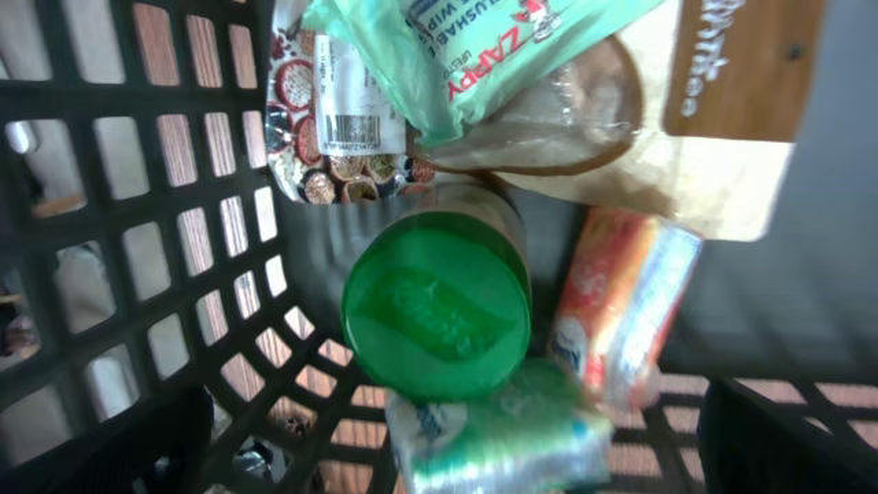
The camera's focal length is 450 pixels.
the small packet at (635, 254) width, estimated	4.5 centimetres
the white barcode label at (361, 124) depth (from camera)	18.8 centimetres
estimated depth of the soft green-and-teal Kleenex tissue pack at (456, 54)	15.1 centimetres
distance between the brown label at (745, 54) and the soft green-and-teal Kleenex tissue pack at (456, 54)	11.5 centimetres
